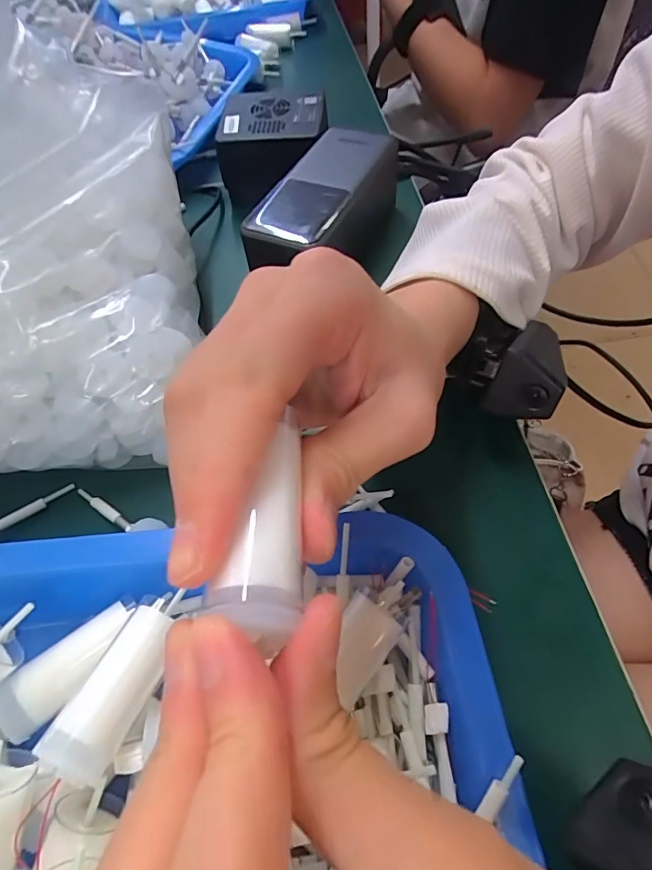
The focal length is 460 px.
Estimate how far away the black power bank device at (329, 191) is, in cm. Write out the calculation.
Endpoints: (245, 217), (389, 216)
Actual size ≈ 9.5 cm
Size in pixels = √((389 - 245)² + (217 - 216)²) = 144 px
Depth = focal length × actual size / size in pixels = 460 × 9.5 / 144 = 30.3 cm
